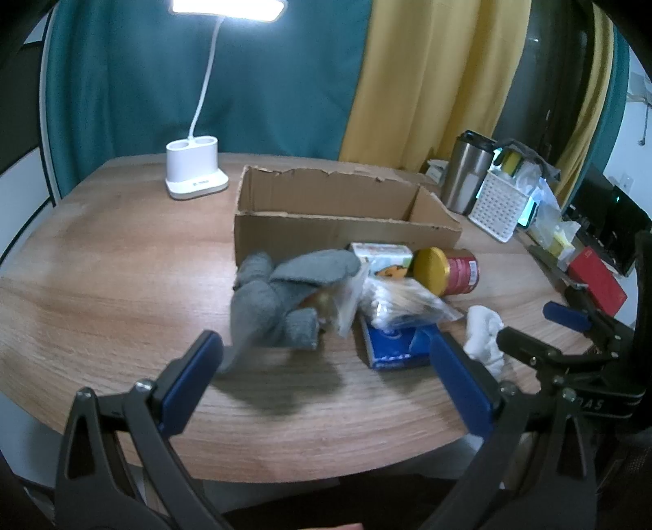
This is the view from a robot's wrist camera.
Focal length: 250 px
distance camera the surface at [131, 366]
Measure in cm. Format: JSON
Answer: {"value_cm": 14.4}
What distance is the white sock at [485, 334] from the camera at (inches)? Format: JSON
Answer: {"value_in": 7.8}
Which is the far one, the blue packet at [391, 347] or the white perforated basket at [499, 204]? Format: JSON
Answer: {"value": "white perforated basket"}
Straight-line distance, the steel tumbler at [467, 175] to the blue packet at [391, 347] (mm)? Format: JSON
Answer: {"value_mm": 398}
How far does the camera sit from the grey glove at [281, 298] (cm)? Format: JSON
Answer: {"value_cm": 17.6}
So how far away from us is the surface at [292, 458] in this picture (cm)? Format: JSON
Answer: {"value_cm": 12.9}
